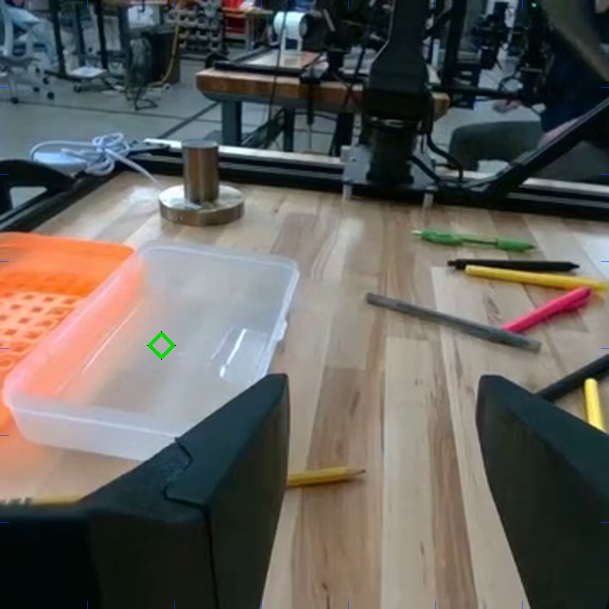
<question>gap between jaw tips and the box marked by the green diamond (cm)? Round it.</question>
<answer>Approximately 32 cm.</answer>
